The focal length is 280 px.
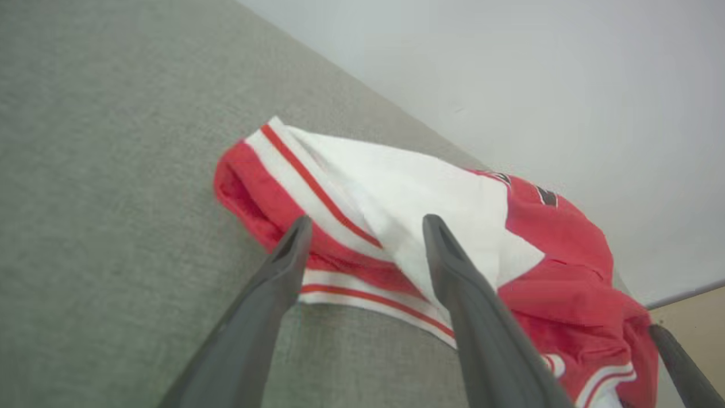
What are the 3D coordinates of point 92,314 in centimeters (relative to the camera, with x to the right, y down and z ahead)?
(-9.3, 3.8, 9.0)

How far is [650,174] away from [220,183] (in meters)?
0.859

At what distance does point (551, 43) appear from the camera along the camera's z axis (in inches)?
17.28

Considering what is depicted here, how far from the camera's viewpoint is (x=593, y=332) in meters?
0.167

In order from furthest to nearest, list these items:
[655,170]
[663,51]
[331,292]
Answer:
[655,170]
[663,51]
[331,292]

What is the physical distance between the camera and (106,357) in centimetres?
8.7

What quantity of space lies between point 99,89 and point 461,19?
457 millimetres

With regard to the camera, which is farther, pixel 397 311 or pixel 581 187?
pixel 581 187

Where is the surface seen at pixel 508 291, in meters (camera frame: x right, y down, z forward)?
(0.092, 0.055, 0.172)

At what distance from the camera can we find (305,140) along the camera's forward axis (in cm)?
11.7

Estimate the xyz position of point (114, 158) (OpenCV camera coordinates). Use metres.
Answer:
(-0.110, -0.020, 0.121)

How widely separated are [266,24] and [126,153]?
0.226 metres

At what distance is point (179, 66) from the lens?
173 mm

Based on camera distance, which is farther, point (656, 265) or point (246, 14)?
point (656, 265)

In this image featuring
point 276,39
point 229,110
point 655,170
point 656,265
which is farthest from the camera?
point 656,265

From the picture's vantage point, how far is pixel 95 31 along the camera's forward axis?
155 mm

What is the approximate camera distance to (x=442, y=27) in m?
0.432

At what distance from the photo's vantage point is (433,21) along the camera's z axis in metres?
0.426

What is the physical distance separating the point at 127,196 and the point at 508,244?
0.613ft

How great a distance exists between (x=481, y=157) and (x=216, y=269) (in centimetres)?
57.8

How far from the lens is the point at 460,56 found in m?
0.458

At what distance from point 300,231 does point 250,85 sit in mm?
149

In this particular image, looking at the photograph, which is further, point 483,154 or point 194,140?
point 483,154
